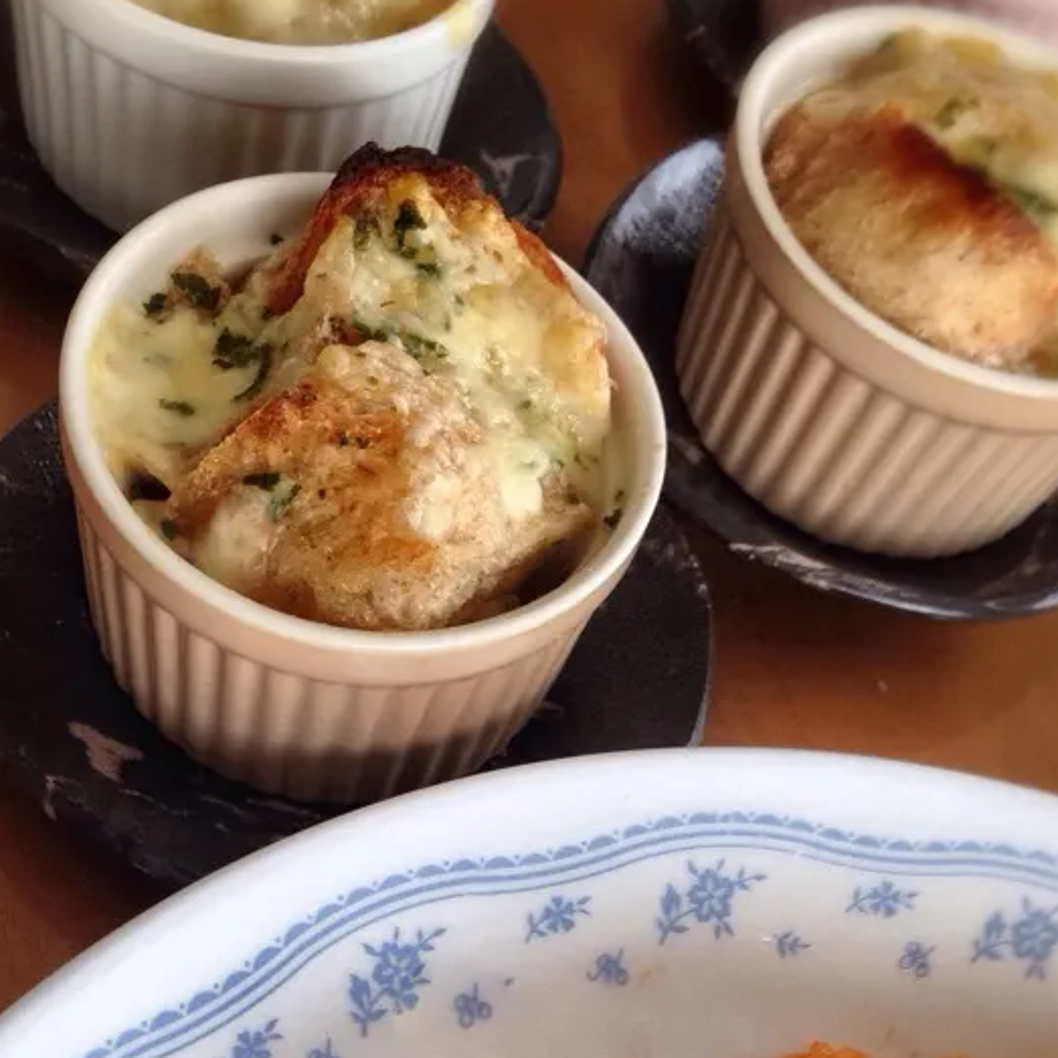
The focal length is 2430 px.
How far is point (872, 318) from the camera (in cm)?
40.1
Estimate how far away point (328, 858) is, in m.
0.338
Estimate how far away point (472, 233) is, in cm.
36.9
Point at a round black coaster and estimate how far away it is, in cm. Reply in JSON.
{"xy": [158, 781], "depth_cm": 36.7}
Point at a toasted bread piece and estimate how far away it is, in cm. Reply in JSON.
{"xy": [988, 207], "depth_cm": 40.4}
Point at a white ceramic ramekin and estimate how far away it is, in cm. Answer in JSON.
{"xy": [286, 660], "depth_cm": 34.3}
